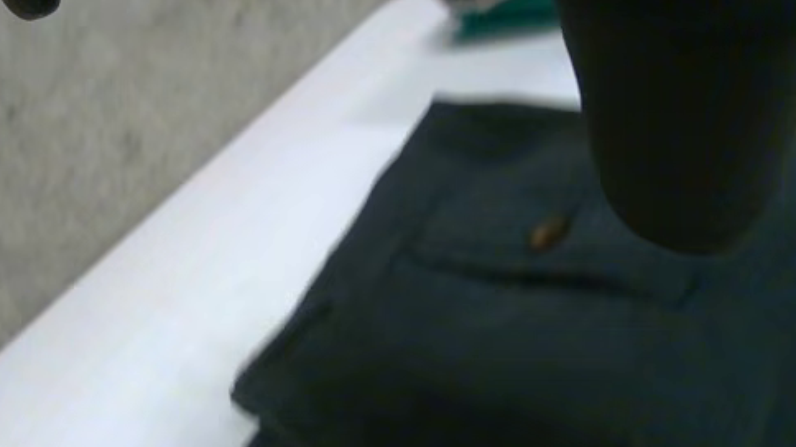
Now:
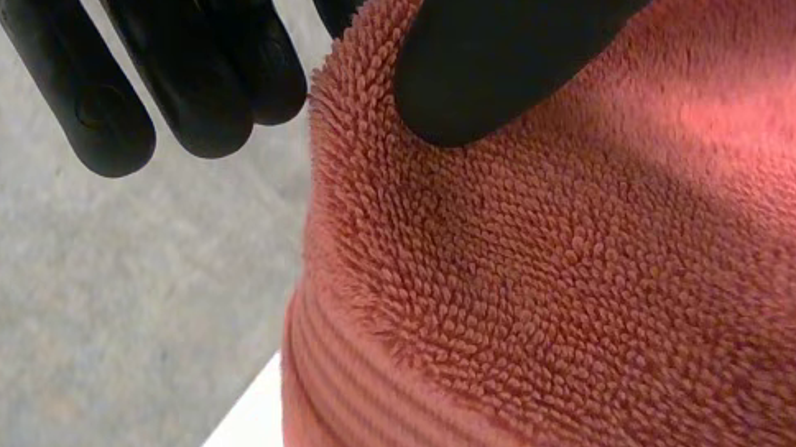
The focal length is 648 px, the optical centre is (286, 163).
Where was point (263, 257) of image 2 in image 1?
out of view
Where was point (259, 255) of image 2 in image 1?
out of view
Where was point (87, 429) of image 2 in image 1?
out of view
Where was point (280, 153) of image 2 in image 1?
out of view
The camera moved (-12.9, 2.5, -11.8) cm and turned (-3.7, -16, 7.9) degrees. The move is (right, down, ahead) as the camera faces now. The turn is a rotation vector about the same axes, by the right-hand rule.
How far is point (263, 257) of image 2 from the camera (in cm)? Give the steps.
Same point in image 1: out of view, so can't triangulate
Depth by eye ≈ 74.5 cm
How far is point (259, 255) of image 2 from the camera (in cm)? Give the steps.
Same point in image 1: out of view, so can't triangulate
Depth by eye ≈ 74.3 cm
